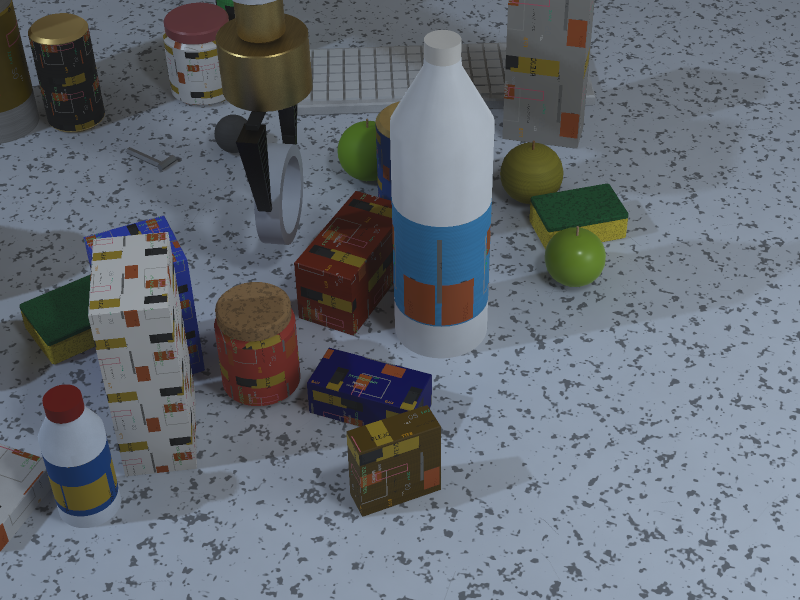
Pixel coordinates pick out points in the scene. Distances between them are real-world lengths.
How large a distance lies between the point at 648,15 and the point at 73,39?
73.1 centimetres

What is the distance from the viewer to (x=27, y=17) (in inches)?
67.71

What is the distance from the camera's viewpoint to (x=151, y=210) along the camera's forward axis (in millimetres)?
1401

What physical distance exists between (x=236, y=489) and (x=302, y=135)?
528 millimetres

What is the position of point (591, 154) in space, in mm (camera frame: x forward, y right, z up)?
(1466, 214, 162)

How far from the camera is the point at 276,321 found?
3.685 ft

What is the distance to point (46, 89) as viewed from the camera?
1.479 meters

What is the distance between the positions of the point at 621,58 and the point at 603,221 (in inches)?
14.57

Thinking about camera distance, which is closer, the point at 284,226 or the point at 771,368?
the point at 771,368

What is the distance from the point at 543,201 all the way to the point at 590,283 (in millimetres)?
106

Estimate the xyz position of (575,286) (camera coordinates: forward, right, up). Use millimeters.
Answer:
(1280, 171, 13)

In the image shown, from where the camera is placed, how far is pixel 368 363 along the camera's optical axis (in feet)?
3.816

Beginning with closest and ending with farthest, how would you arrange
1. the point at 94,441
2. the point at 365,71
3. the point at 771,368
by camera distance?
the point at 94,441 → the point at 771,368 → the point at 365,71

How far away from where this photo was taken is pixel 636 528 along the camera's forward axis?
106.9 cm

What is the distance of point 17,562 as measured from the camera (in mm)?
1053

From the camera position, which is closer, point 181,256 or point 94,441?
point 94,441

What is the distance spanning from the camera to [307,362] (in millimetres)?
1222
